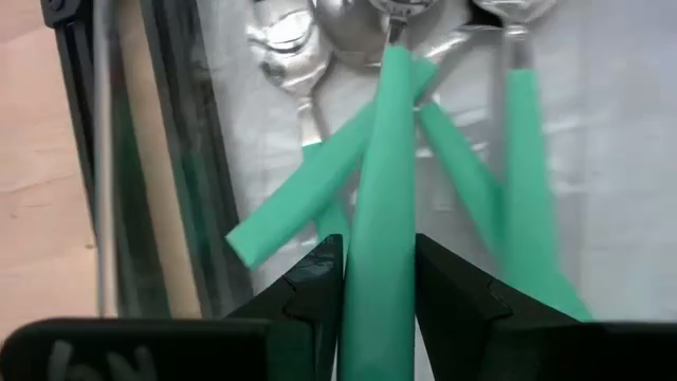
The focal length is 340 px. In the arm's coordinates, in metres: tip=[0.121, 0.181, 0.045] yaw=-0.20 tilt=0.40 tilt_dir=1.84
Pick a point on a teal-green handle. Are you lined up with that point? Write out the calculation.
Teal-green handle: pixel (378, 159)
Spot straight below the gripper: (373, 253)
Error right in the image ≈ 0.002 m
Error up in the image ≈ 0.029 m
Image right, in the arm's axes = (cos(yaw), sin(yaw)) = (cos(-0.20), sin(-0.20)) = (0.980, -0.199)
Image up, in the arm's axes = (-sin(yaw), cos(yaw)) = (0.199, 0.980)
Move = error right × image right + error up × image up = 0.002 × (0.980, -0.199) + 0.029 × (0.199, 0.980) = (0.008, 0.028) m
New position = tip + move = (0.121, 0.181) + (0.008, 0.028) = (0.129, 0.209) m
Distance to move = √(0.008² + 0.028²) = 0.029 m
Lined up (within 0.02 m)? 0.029 ≥ 0.02, so no
